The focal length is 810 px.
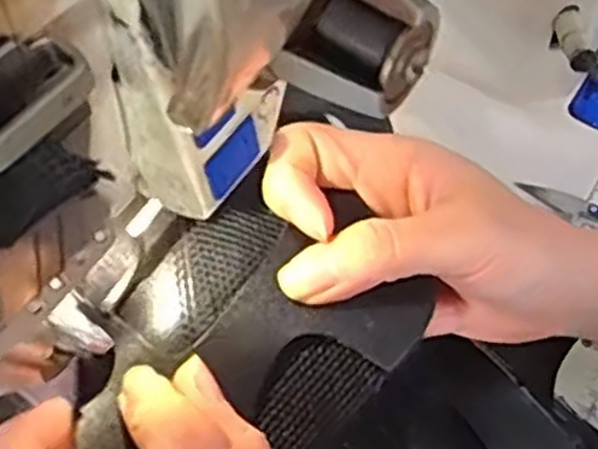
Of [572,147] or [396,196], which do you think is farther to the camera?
[572,147]

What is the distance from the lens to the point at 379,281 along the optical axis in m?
0.236

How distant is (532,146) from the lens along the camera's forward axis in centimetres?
46.5

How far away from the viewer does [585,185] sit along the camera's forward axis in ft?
1.484

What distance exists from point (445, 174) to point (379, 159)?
0.072 ft

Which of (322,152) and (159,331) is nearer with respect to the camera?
(159,331)

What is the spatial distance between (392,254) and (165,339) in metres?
0.066

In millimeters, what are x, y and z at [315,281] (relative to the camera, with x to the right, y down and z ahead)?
(5, 16, 238)

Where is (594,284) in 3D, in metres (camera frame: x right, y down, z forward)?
(0.101, 0.021, 0.267)

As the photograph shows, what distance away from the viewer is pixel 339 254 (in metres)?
0.236

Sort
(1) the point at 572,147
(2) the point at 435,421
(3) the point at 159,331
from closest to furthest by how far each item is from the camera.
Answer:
(3) the point at 159,331, (2) the point at 435,421, (1) the point at 572,147

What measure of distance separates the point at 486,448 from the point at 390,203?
0.469 ft

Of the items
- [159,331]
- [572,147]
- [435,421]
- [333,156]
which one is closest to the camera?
[159,331]

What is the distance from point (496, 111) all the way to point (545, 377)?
0.178 meters

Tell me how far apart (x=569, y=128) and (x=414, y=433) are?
0.759 feet

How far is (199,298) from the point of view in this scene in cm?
23.8

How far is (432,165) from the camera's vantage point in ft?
0.852

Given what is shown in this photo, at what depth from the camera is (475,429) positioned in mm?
352

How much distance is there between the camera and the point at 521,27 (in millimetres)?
419

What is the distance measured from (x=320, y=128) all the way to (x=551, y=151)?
0.820 ft

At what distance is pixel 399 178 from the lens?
0.261 metres

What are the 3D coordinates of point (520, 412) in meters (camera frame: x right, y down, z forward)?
(0.098, 0.083, 0.354)

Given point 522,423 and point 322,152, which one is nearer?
point 322,152
